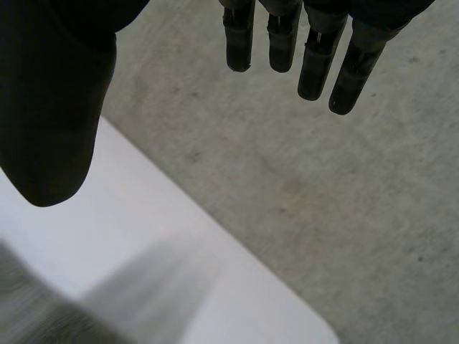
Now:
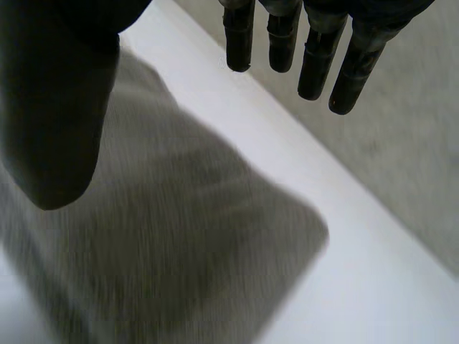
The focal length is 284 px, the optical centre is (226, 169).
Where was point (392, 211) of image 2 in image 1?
[221, 220]
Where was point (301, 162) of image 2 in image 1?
[106, 178]
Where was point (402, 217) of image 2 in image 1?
[230, 226]
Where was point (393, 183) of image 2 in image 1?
[217, 191]
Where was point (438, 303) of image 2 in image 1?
[254, 313]
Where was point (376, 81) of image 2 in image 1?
[190, 86]
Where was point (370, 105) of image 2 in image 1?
[187, 112]
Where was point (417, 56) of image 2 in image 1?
[221, 61]
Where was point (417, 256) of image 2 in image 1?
[241, 265]
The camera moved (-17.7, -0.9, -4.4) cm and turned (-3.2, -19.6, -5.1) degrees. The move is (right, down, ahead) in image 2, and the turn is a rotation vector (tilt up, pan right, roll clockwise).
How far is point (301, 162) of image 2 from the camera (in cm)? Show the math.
In image 1: (106, 178)
Lens distortion: small
Without the rotation = (106, 178) rotated by (3.2, 19.6, 5.1) degrees = (210, 156)
Parallax in x = 210 - 301 = -91 px
Pixels from centre = 210 - 226 = -16 px
Depth = (focal length · move right - pixels from centre · move ahead) / parallax = (284 · (-17.7) - (-16) · (-4.4)) / (-91) = (-5026.8 - 70.4) / (-91) = -5097.2 / (-91) = 56.0 cm
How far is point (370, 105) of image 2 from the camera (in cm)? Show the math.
In image 1: (187, 112)
Lens distortion: small
Without the rotation = (187, 112) rotated by (3.2, 19.6, 5.1) degrees = (291, 95)
Parallax in x = 291 - 370 = -79 px
Pixels from centre = 291 - 226 = 65 px
Depth = (focal length · move right - pixels from centre · move ahead) / parallax = (284 · (-17.7) - 65 · (-4.4)) / (-79) = (-5026.8 - (-286)) / (-79) = -4740.8 / (-79) = 60.0 cm
